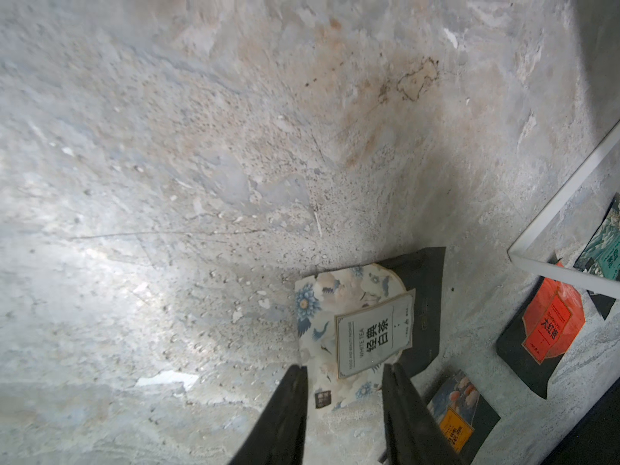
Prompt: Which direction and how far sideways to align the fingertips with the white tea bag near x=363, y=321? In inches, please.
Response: right: 0.5

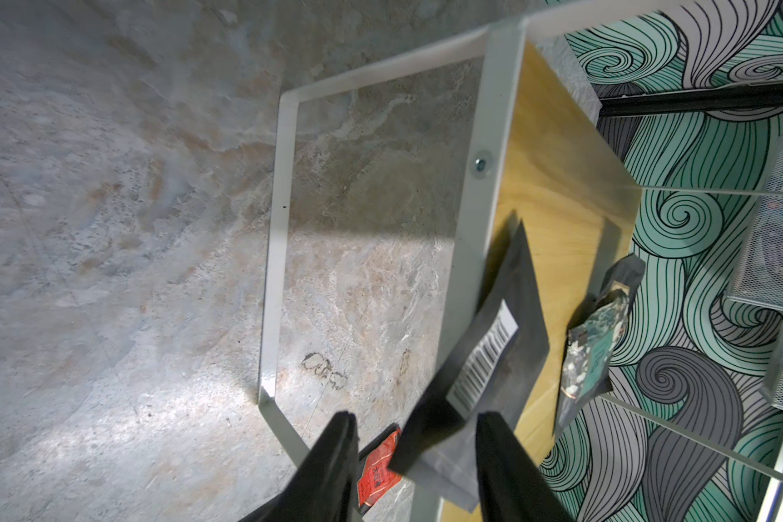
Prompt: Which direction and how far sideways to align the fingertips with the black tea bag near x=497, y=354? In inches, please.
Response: right: 1.0

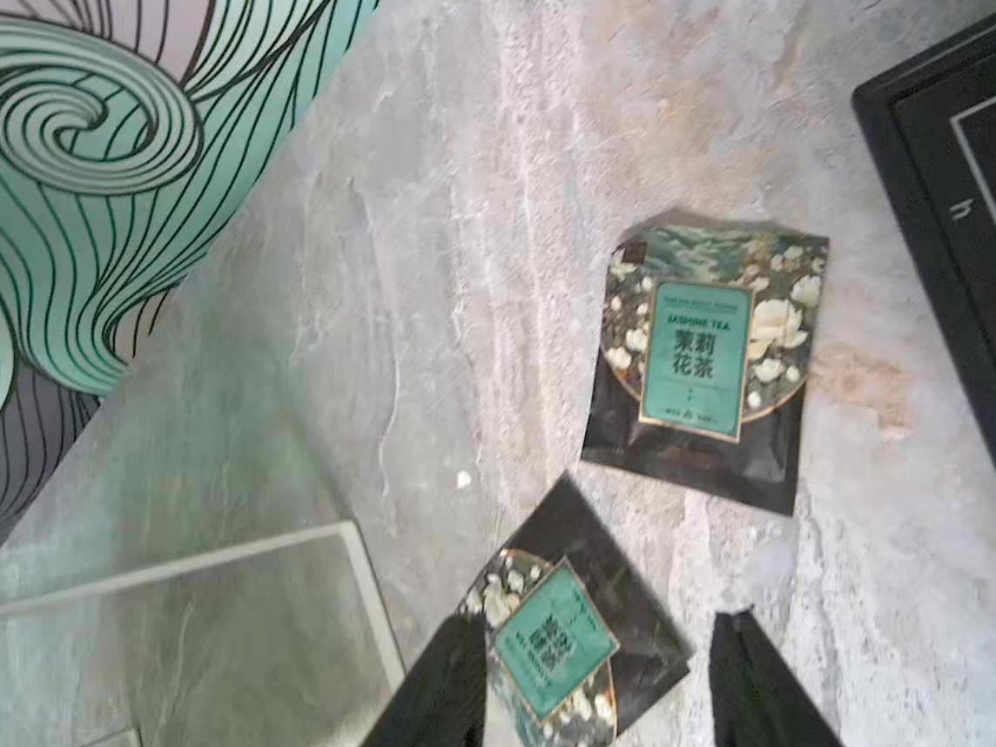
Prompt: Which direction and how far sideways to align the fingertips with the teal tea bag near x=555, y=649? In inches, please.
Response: left: 0.5

